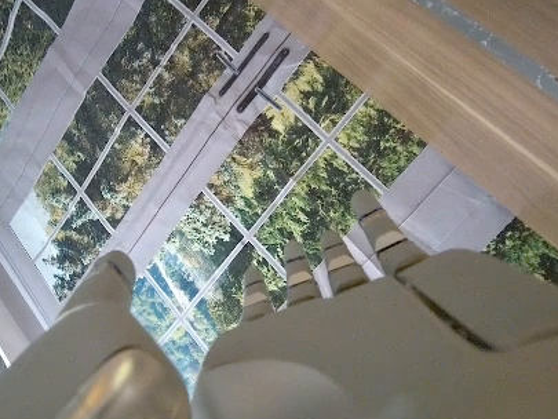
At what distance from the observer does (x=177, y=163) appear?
0.56 meters

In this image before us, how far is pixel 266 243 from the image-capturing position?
1.703 feet

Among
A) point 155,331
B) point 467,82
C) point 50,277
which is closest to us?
point 467,82

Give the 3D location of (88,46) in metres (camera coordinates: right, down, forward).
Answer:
(-0.398, -0.313, 0.612)

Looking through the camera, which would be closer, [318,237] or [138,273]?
[318,237]

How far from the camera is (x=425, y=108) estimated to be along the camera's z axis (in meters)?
0.39

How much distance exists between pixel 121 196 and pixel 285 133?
1.130 feet

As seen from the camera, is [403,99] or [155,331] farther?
[155,331]

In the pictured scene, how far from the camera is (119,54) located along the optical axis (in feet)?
1.95

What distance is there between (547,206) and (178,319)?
0.55 metres

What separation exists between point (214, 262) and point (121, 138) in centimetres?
29.8

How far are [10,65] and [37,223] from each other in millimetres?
349

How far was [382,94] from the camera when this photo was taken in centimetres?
44.9

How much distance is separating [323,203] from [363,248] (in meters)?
0.09

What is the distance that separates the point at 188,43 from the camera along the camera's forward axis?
1.842 feet

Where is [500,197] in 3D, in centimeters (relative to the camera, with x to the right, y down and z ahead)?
(29.3, -1.3, 44.6)

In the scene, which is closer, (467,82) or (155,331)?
(467,82)

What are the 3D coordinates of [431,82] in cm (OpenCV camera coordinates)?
(14.8, -11.5, 32.6)

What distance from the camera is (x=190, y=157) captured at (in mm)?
549

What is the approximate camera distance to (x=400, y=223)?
0.49 metres

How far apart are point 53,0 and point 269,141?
1.904ft

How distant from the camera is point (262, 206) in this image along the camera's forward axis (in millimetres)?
521

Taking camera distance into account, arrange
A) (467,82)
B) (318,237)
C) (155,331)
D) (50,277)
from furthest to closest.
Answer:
(50,277)
(155,331)
(318,237)
(467,82)
